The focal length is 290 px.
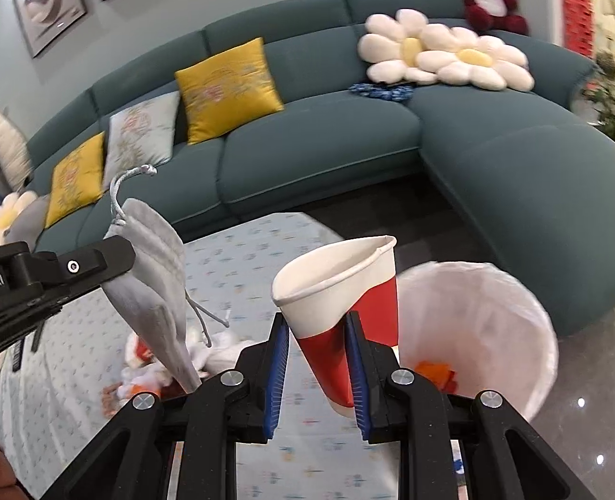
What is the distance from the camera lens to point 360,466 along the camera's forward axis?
255 mm

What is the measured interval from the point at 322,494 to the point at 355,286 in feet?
0.914

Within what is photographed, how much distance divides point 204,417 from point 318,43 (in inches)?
58.20

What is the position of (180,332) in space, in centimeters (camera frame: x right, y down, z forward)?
(-6.9, 4.4, 14.4)

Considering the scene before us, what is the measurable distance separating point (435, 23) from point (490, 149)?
102.3 centimetres

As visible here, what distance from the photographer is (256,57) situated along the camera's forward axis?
3.483 feet

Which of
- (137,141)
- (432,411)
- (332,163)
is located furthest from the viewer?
(137,141)

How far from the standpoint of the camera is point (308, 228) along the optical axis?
1.764ft

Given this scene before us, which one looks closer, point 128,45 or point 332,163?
point 332,163

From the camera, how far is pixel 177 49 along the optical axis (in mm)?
1104

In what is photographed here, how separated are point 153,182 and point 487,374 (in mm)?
1175

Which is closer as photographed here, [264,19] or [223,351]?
[223,351]

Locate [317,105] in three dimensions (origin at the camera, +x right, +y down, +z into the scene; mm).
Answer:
(36, -558, 1041)

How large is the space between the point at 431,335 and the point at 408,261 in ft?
1.771

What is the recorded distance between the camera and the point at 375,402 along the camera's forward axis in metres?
0.069

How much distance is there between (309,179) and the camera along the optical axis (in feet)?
3.001

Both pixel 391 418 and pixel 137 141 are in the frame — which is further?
pixel 137 141

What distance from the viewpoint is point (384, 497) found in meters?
0.223

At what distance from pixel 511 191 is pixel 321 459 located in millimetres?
625

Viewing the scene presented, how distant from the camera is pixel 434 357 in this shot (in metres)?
0.469

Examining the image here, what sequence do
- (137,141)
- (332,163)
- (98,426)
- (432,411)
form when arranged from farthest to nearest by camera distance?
(137,141) → (332,163) → (98,426) → (432,411)

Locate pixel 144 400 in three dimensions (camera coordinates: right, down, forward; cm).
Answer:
(-4.6, 4.2, 6.5)

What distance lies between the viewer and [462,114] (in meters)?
0.774
